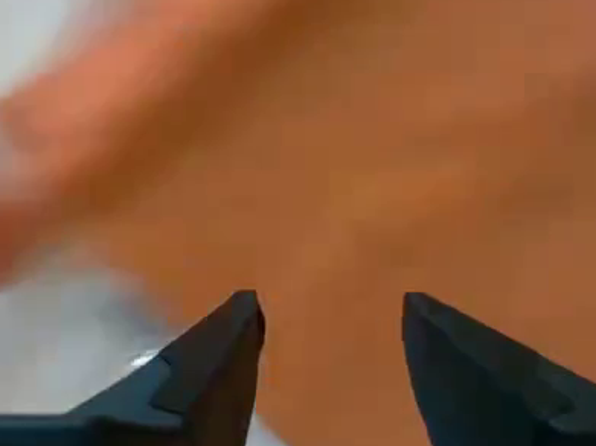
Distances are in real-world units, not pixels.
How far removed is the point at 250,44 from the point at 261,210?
9.7 cm

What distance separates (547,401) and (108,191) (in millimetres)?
258

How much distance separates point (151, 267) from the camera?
10.89 inches

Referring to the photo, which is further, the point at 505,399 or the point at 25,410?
the point at 25,410

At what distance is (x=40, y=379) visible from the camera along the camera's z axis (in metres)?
0.27

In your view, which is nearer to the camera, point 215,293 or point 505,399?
point 505,399

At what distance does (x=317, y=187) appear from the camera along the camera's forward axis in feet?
0.95

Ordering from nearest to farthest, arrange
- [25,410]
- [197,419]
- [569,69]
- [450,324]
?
[197,419] → [450,324] → [25,410] → [569,69]

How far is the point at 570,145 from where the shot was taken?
0.31 m

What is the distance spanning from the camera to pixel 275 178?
0.29m

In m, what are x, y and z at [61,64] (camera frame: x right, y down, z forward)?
(-0.135, -0.090, 0.277)

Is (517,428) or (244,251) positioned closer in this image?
(517,428)

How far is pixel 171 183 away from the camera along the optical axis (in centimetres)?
28.0

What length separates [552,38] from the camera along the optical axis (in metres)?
0.31

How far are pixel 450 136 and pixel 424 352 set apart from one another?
0.759 feet

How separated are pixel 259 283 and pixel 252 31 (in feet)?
0.48

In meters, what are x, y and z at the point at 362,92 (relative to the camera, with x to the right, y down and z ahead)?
(0.038, -0.078, 0.296)

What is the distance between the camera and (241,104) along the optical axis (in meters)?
0.29

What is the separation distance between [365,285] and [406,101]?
11.3 cm

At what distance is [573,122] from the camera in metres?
0.31

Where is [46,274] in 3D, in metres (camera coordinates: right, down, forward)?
(-0.141, 0.029, 0.272)

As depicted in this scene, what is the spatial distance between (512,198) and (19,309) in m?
0.29

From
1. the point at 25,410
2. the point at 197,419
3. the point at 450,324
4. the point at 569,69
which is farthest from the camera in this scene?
the point at 569,69
